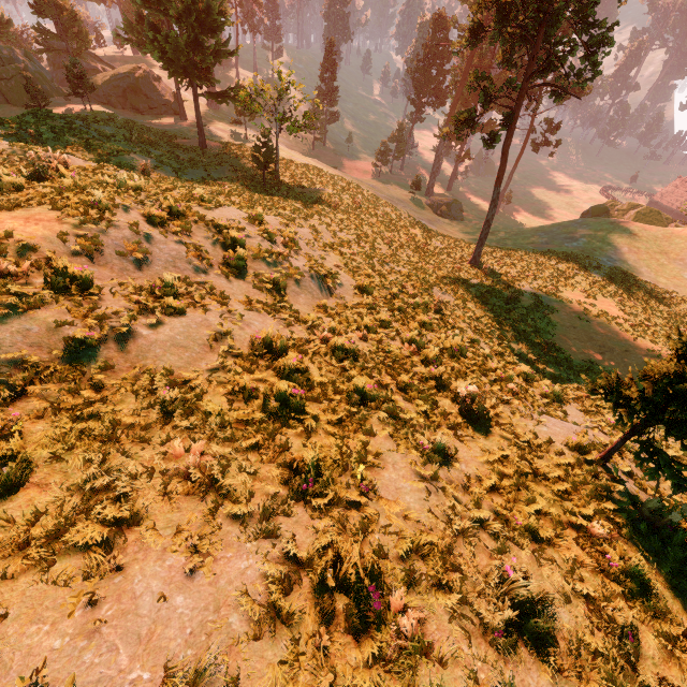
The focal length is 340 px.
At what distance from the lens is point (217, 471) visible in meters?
4.07

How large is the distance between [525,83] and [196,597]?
27.0 meters

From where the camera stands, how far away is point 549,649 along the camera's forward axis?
3.27m

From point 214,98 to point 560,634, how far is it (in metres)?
35.5

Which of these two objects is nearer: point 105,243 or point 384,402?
point 384,402

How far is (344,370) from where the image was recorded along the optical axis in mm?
6840

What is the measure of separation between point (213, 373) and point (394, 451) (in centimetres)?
312

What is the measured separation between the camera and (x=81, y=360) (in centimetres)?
480

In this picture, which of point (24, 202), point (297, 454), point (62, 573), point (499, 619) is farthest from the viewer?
point (24, 202)

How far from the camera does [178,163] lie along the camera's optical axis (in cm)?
2288

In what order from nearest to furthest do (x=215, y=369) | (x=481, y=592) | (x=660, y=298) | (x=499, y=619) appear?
1. (x=499, y=619)
2. (x=481, y=592)
3. (x=215, y=369)
4. (x=660, y=298)

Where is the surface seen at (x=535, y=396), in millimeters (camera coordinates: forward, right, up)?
(10477, 5844, -1621)

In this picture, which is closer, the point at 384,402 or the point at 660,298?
the point at 384,402

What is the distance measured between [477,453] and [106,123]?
32.7 m

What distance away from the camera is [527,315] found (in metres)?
18.9

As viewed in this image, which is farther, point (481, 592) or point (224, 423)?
point (224, 423)

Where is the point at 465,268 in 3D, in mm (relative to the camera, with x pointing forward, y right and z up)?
(25500, 9045, 5538)

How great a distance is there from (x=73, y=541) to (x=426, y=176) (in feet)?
266

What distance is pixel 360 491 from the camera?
169 inches

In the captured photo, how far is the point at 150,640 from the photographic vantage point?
8.28 ft

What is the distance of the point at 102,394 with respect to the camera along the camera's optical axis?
4.57 metres

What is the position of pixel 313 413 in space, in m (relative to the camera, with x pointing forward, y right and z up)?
(5.34, -0.46, -1.09)

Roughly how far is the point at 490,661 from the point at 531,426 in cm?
492
